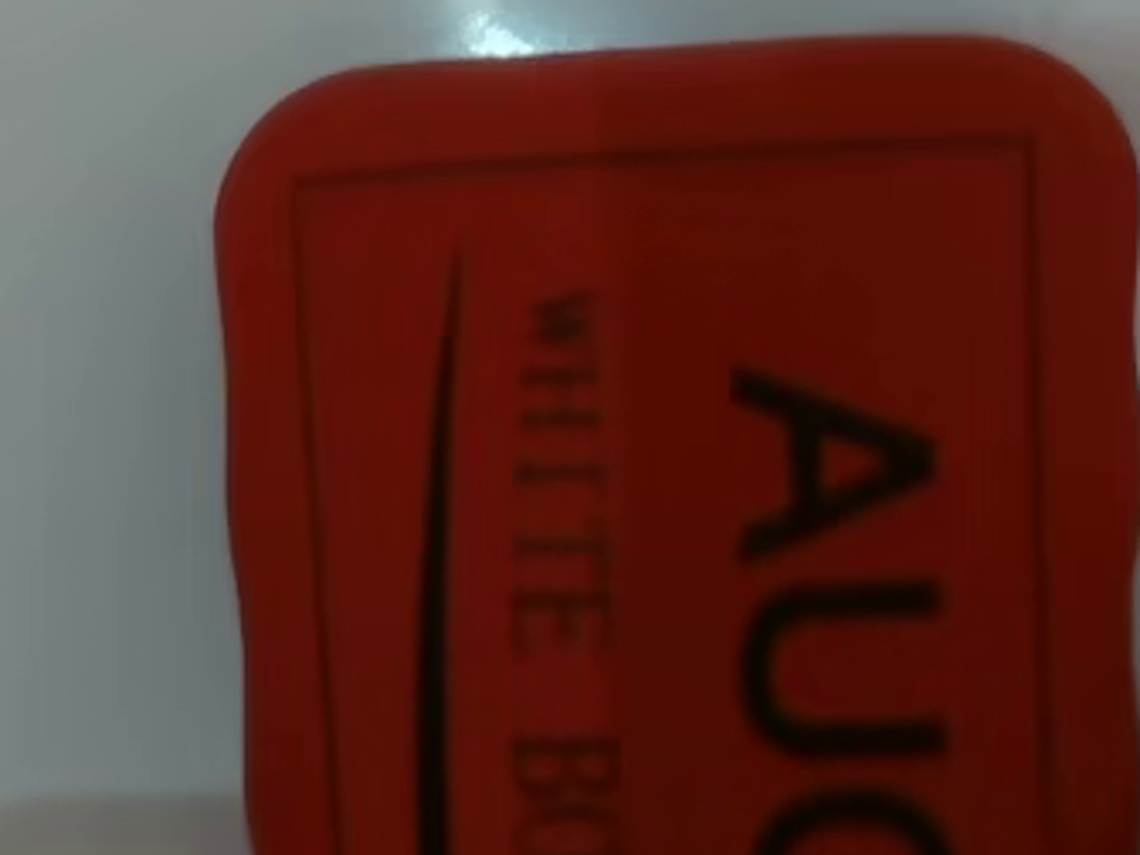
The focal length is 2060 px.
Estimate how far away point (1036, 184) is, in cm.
11.2
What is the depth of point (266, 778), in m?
0.12
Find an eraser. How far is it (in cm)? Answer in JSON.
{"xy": [693, 673], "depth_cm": 11.6}
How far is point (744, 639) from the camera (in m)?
0.12
